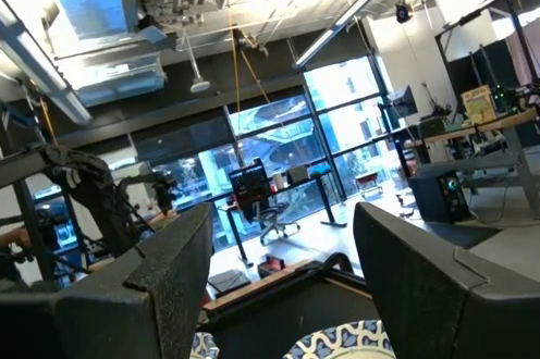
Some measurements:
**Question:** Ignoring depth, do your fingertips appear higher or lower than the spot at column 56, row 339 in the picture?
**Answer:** Higher.

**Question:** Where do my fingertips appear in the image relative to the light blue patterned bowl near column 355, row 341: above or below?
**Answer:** Above.

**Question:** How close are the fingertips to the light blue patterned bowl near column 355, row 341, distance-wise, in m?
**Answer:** Roughly 0.422 m.

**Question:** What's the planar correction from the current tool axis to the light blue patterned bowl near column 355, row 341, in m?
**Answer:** Right: 0.114 m, then down: 0.320 m.

